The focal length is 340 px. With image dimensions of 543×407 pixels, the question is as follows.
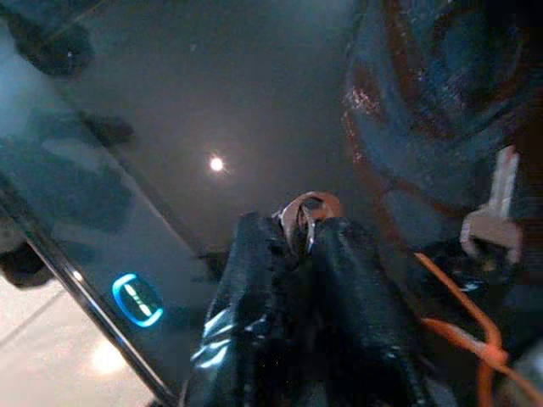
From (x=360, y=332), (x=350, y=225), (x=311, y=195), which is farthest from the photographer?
(x=311, y=195)

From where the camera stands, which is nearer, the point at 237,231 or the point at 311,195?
the point at 237,231

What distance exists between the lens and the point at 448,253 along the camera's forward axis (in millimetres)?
122

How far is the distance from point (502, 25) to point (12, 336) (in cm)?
85.6

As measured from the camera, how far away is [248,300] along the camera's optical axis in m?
0.06

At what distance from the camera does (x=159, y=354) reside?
123mm

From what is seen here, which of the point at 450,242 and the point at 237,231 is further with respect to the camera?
the point at 450,242

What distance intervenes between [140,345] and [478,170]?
14.4 cm

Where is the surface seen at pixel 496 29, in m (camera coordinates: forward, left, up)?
(0.144, -0.095, 0.072)

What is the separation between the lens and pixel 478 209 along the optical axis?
0.12 meters

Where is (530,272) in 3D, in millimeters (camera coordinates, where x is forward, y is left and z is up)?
(119, -91, -25)

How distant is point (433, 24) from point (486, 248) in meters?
0.10

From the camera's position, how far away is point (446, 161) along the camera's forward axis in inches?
5.26

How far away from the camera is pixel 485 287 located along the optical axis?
0.386ft

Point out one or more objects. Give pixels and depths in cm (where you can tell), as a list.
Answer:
- ring [304,216]
- key [496,204]: 12.3 cm
- orange cord [453,331]

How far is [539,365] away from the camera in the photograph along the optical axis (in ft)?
0.35

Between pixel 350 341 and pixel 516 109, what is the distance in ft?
0.42

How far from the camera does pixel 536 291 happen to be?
4.63 inches
